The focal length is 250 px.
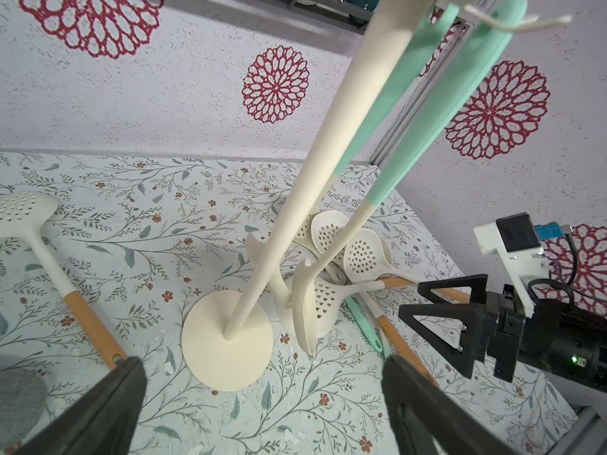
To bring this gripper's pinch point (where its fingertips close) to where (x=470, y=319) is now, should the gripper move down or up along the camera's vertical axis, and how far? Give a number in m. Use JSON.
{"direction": "down", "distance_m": 0.033}

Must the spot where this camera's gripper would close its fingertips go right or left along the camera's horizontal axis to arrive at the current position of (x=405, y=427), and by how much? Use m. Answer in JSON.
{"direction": "right", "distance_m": 0.044}

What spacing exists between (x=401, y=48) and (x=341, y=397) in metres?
0.422

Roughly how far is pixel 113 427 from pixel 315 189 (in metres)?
0.135

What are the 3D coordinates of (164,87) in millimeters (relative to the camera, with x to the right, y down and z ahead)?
(-283, -265, 479)

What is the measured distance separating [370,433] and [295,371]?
0.131m

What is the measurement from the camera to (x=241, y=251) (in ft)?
1.569

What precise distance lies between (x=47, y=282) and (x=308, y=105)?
2.076 ft

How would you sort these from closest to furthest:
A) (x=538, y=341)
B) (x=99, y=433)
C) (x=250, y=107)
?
(x=99, y=433), (x=538, y=341), (x=250, y=107)

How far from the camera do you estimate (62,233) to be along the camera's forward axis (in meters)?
0.363

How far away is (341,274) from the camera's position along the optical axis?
1.797 feet

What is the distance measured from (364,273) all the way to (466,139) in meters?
0.472

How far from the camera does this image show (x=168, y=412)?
29.6cm

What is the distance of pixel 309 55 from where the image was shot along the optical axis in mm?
572

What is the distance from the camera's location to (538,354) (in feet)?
0.857

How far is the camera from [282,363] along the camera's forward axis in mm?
390

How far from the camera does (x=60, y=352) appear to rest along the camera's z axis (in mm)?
282

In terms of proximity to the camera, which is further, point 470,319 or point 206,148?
point 206,148

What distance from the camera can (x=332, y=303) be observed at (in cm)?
45.1

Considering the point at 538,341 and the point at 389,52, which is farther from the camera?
the point at 538,341

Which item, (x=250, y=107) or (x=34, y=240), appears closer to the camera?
(x=34, y=240)

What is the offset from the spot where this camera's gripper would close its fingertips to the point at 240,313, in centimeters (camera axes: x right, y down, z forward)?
(-6.8, 5.1, 21.7)

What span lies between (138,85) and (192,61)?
0.373ft

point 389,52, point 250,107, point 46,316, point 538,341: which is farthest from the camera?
point 250,107

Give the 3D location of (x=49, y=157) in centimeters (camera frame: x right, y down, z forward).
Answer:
(-48.6, -12.5, 42.5)

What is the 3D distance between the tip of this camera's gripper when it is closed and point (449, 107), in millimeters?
133

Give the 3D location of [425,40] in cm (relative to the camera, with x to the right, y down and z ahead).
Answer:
(5.4, -7.9, 12.2)
